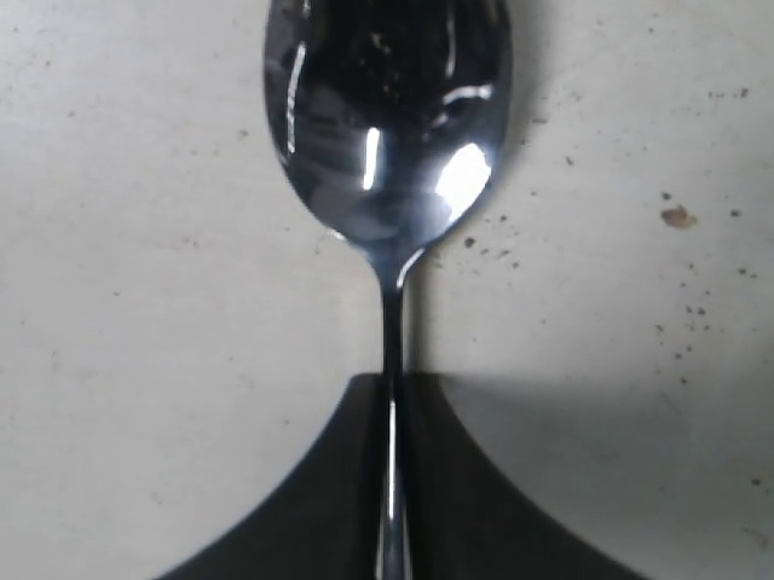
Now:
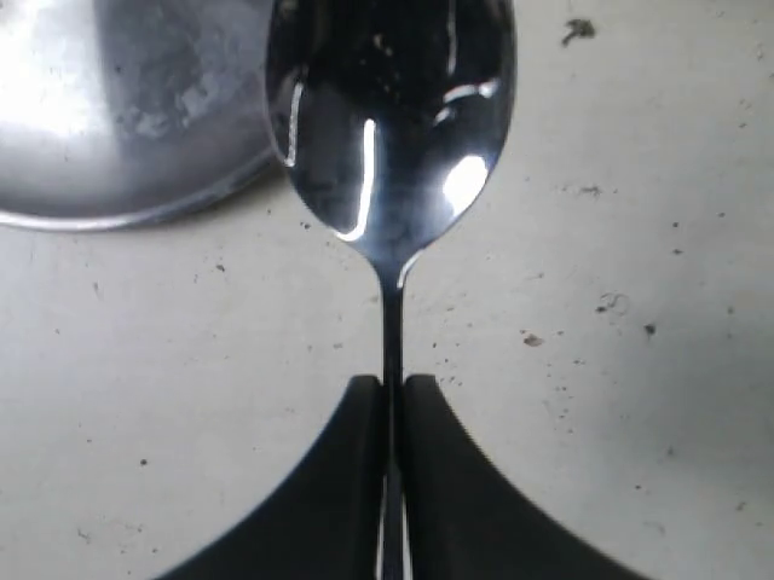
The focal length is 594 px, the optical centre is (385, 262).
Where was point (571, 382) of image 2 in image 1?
[715, 306]
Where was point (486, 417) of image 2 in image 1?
[543, 331]
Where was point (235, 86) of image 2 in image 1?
out of view
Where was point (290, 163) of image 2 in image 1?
moved
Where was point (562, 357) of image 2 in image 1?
[720, 259]
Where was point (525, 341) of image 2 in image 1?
[667, 217]
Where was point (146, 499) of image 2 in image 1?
out of view
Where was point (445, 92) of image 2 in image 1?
moved
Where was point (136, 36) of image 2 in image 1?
out of view
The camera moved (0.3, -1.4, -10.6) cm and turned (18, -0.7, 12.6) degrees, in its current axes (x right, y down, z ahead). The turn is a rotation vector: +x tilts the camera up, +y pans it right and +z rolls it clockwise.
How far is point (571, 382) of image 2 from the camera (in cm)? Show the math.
Match in image 1: (715, 306)
Lens distortion: small
With the camera's turn undone = (715, 306) rotated by (-18, 0.7, -12.6) degrees = (766, 422)
Shift in x = 766 − 571 = 195 px
Pixels from centre = 766 − 385 = 381 px
Depth = (focal length × move right − pixels from centre × move ahead) ÷ shift = (594 × 0.3 − 381 × (-10.6)) ÷ 195 = (178.2 − (-4038.6)) ÷ 195 = 4216.8 ÷ 195 = 21.6 cm
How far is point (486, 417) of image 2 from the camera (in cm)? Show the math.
Match in image 1: (543, 331)
Lens distortion: small
With the camera's turn undone = (543, 331) rotated by (-18, 0.7, -12.6) degrees = (598, 491)
Shift in x = 598 − 486 = 112 px
Pixels from centre = 598 − 385 = 213 px
Depth = (focal length × move right − pixels from centre × move ahead) ÷ shift = (594 × 0.3 − 213 × (-10.6)) ÷ 112 = (178.2 − (-2257.8)) ÷ 112 = 2436 ÷ 112 = 21.8 cm
